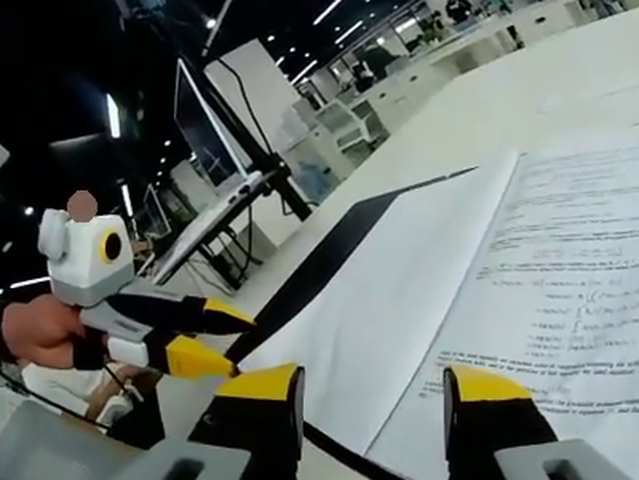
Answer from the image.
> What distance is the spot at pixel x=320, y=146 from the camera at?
~368.2 centimeters
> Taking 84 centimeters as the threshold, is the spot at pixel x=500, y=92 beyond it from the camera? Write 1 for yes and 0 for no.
0
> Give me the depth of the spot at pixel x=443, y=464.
~11.7 centimeters
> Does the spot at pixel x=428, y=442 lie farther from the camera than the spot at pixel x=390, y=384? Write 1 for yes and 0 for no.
0
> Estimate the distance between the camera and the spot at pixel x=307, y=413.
~21.1 centimeters
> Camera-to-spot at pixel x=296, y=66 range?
~506.3 centimeters
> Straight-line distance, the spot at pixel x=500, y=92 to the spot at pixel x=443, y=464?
~62.7 centimeters
